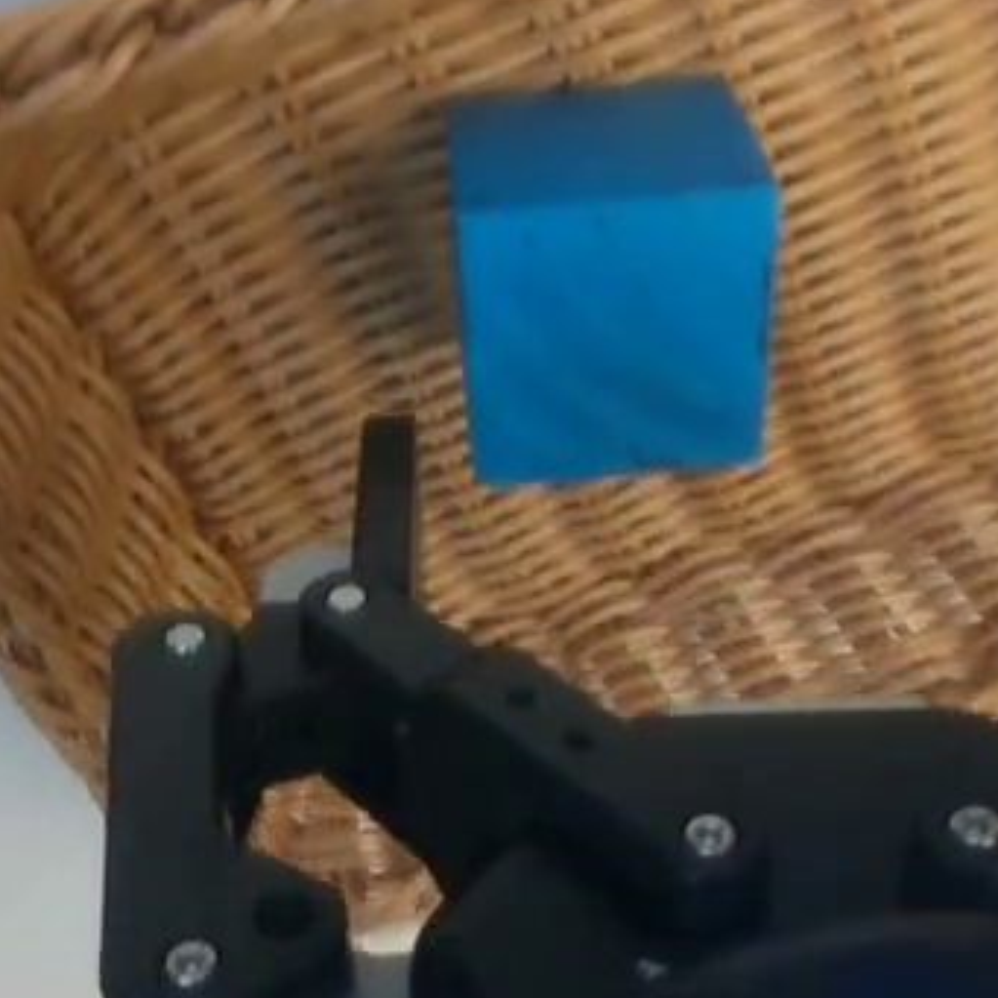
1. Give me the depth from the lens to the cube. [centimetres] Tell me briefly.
The depth is 28cm.
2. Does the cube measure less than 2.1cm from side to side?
No
